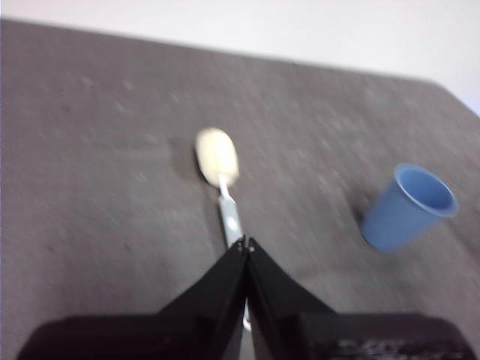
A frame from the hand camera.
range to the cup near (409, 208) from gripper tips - 0.331 m
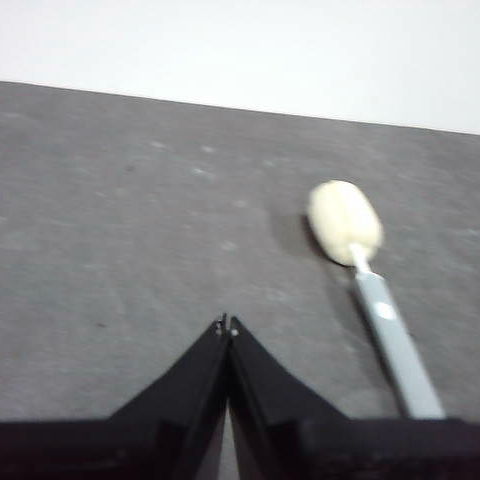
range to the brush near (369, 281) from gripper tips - 0.234 m
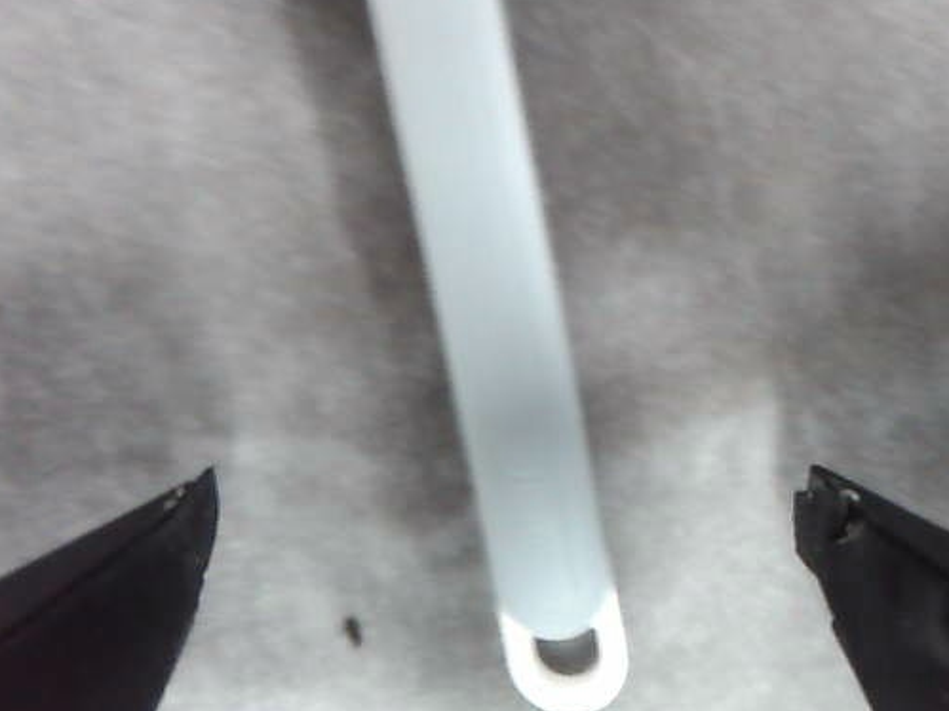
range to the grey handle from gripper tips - 0.036 m
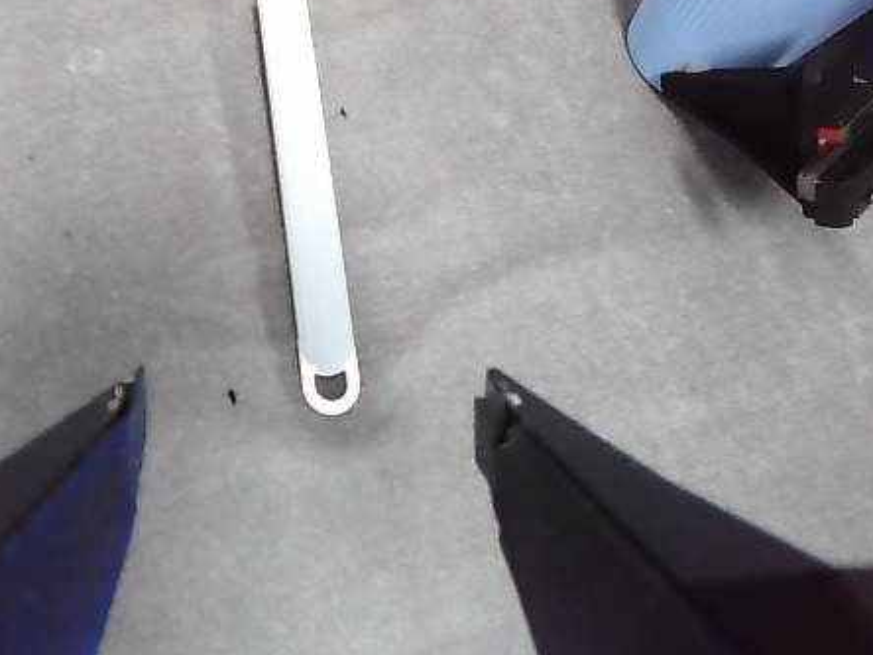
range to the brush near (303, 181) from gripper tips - 0.184 m
